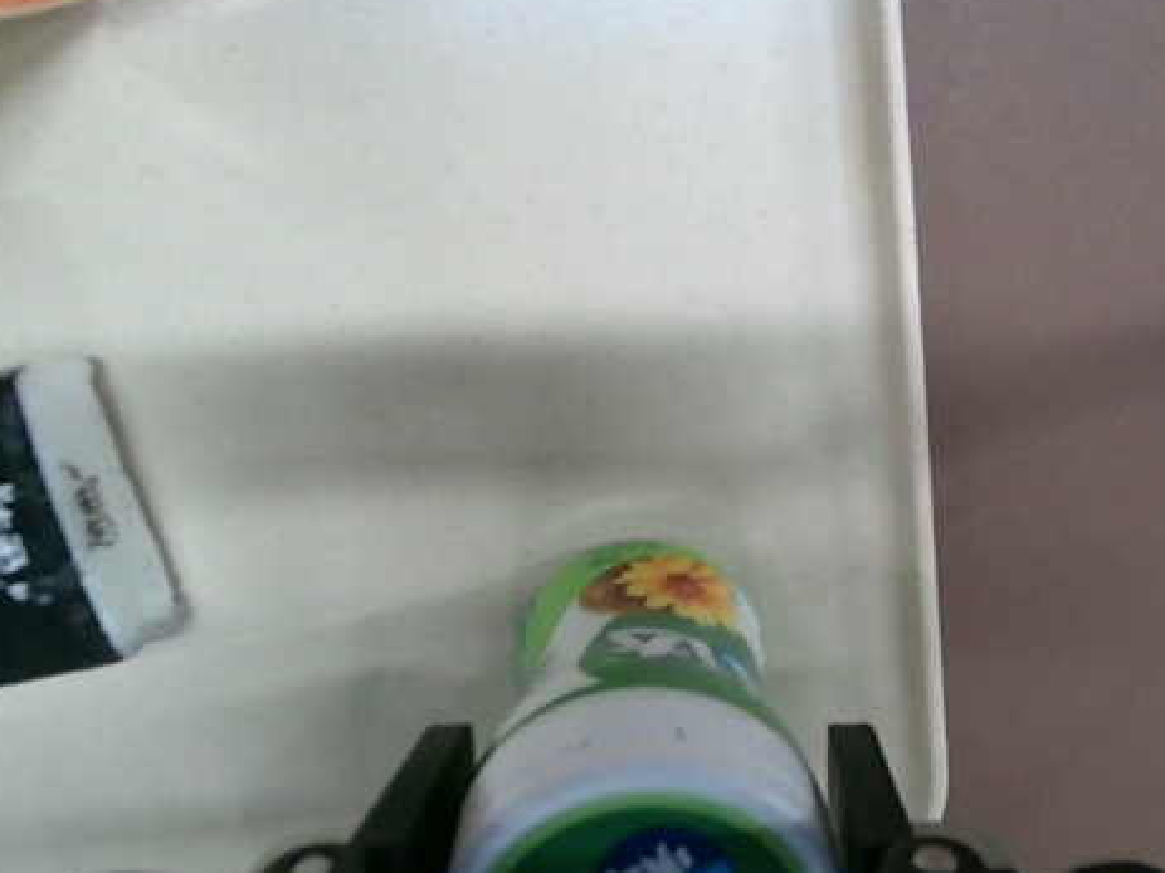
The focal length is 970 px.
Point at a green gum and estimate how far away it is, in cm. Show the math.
Location: (642, 791)
Opposite edges: (471, 784), (816, 784)
Apparent span = 816 - 471 = 345 px
Real span ≈ 4.6 cm
Depth = focal length · real span / apparent span = 970 · 4.6 / 345 = 12.9 cm
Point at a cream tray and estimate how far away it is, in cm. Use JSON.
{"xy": [532, 149], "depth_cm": 17.7}
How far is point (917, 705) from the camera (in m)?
0.209
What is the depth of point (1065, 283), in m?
0.192
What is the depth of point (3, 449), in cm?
15.7
